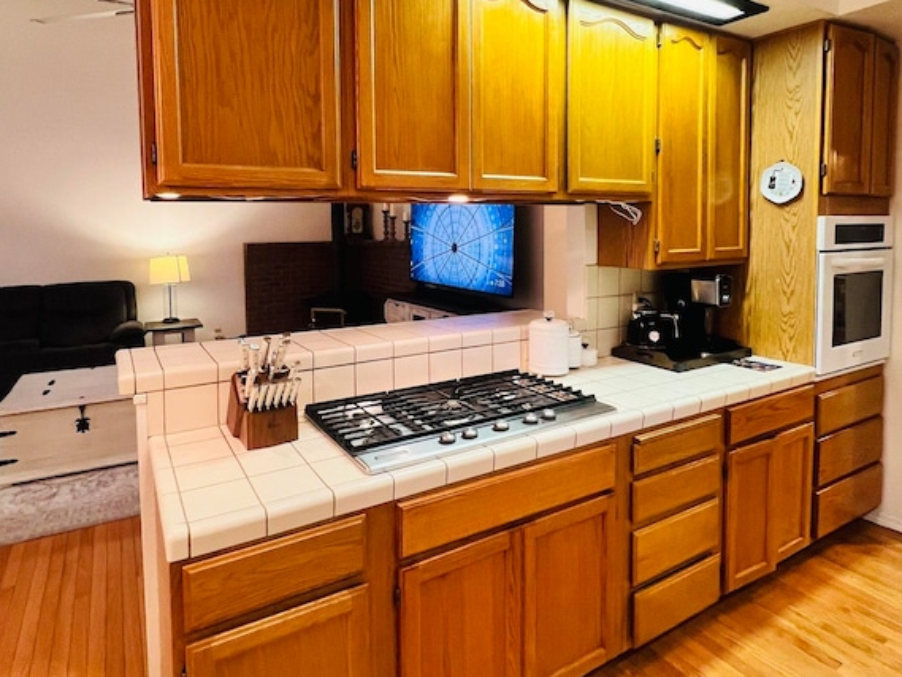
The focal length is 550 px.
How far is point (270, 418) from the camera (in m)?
1.463
